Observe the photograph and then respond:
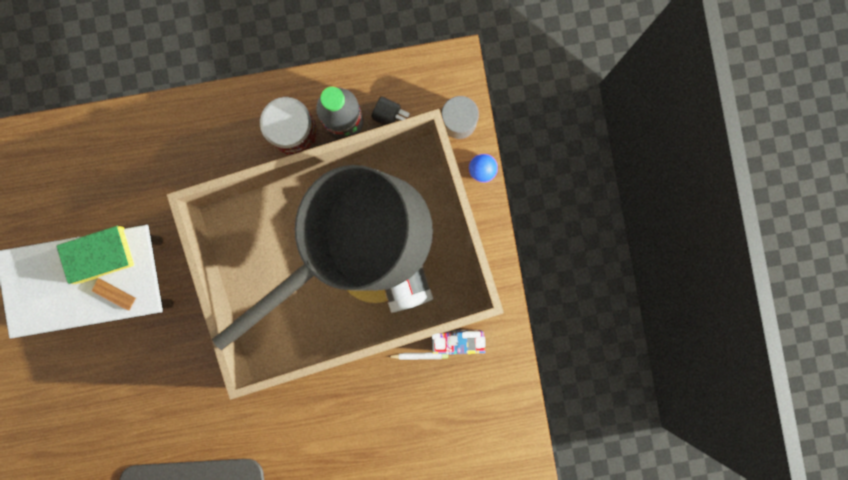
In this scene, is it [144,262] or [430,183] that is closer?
[144,262]

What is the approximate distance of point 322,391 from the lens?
1812 mm

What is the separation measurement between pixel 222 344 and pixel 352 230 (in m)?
0.246

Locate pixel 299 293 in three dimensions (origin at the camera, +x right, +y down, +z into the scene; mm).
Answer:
(-192, 82, 1814)

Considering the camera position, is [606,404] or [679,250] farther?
[606,404]

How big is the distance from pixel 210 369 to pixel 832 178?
155.0 centimetres

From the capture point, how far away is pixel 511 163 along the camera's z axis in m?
2.666

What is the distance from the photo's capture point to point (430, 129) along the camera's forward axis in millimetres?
1764

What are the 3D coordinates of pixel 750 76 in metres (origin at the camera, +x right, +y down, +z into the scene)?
(0.740, -0.371, 2.672)

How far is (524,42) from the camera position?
8.780 ft

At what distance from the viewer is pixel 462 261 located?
1.815 metres

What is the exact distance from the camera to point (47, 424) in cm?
181.1

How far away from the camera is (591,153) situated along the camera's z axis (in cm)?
266.6

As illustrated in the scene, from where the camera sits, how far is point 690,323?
7.076ft

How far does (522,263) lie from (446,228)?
86.4 centimetres

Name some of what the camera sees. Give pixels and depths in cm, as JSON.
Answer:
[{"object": "pencil", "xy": [419, 356], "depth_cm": 180.6}, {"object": "pot", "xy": [350, 239], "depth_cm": 169.4}]

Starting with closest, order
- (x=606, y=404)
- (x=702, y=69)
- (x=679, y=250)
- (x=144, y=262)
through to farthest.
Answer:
1. (x=144, y=262)
2. (x=702, y=69)
3. (x=679, y=250)
4. (x=606, y=404)

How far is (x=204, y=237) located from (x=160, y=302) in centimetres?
12.2
